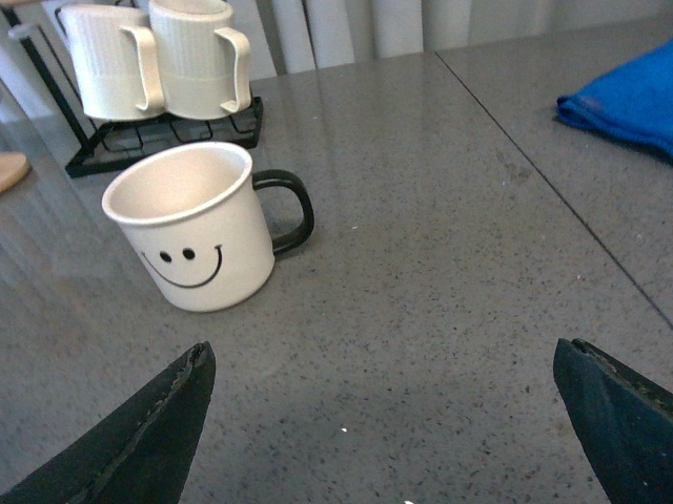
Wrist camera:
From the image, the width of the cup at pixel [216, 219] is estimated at 103 mm.
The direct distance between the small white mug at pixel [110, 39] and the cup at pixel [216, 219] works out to 265 mm.
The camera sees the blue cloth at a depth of 385 mm.
